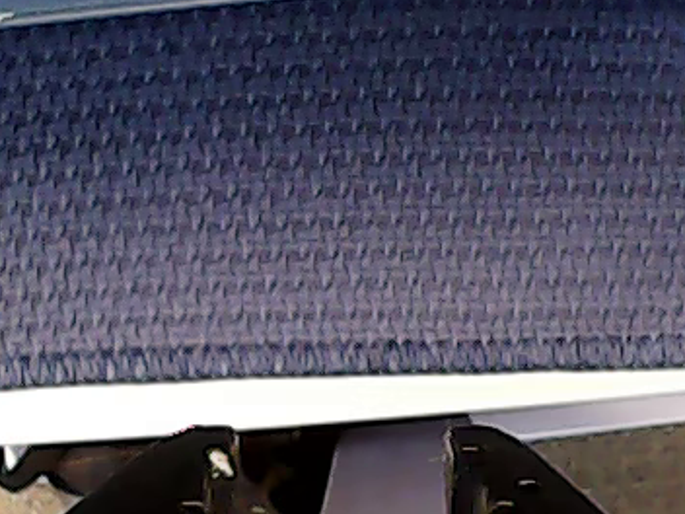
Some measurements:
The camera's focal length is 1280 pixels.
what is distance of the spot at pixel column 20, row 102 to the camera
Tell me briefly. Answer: Along the camera's viewing axis, the spot at pixel column 20, row 102 is 0.349 metres out.
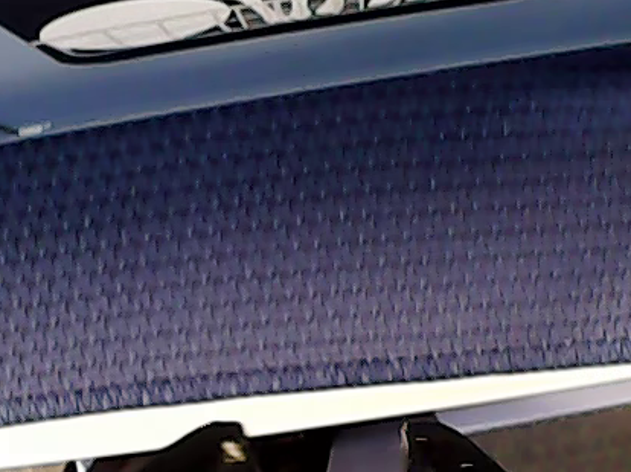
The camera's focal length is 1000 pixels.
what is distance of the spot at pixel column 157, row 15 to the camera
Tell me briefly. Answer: Along the camera's viewing axis, the spot at pixel column 157, row 15 is 0.243 metres out.
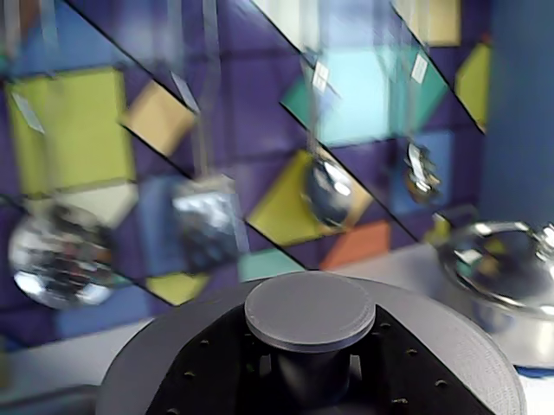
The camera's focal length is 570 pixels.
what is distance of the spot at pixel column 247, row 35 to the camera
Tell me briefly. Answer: Along the camera's viewing axis, the spot at pixel column 247, row 35 is 0.286 metres out.
